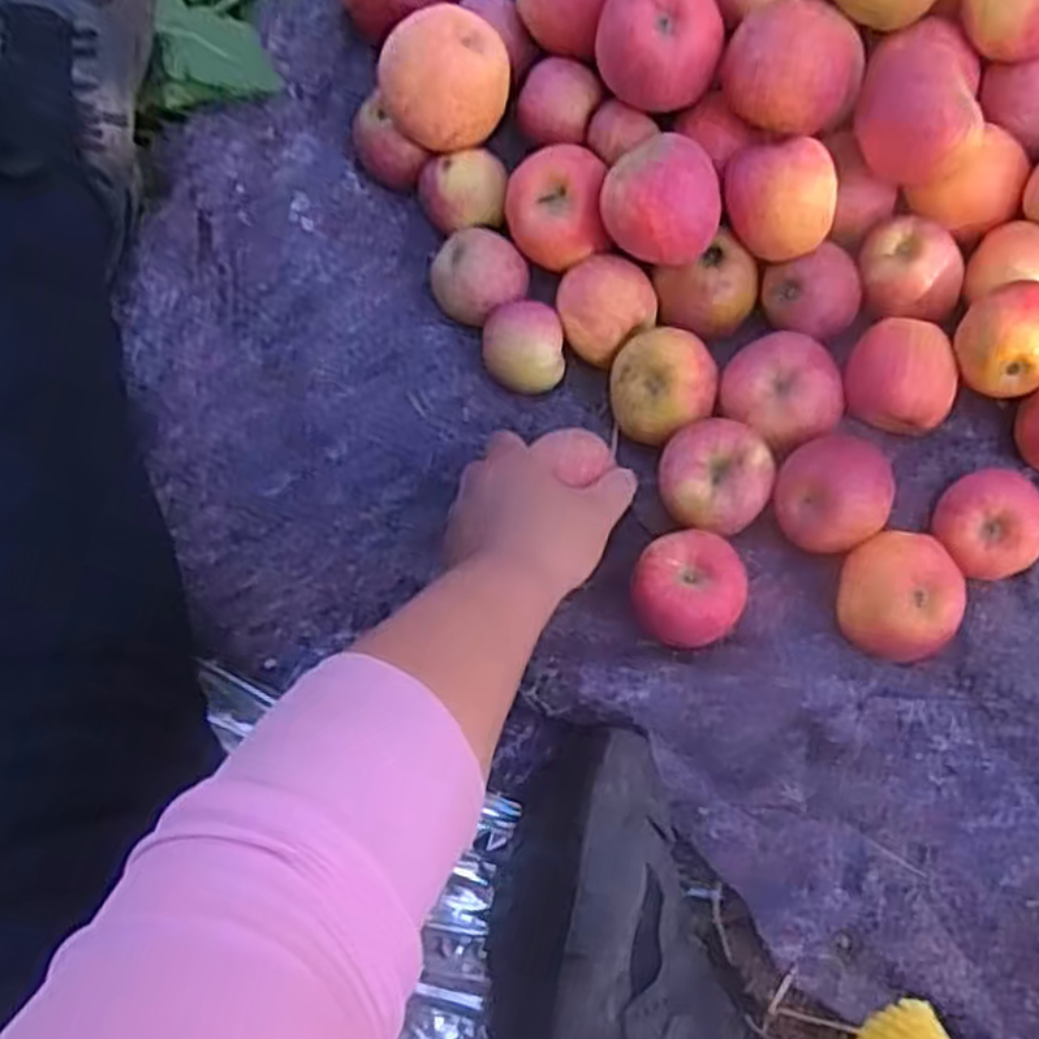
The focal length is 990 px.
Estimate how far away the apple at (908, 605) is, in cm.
62.0
